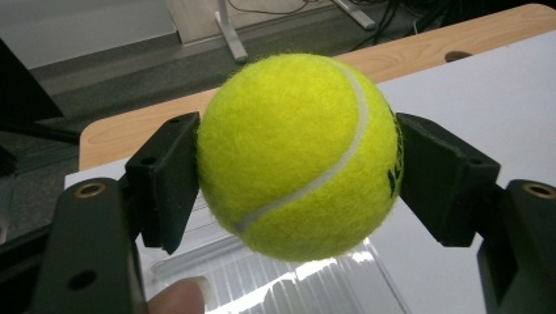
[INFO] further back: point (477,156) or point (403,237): point (403,237)
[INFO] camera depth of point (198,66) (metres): 1.55
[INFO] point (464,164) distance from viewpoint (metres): 0.08
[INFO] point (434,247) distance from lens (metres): 0.24
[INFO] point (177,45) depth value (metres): 1.68
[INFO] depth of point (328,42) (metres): 1.66
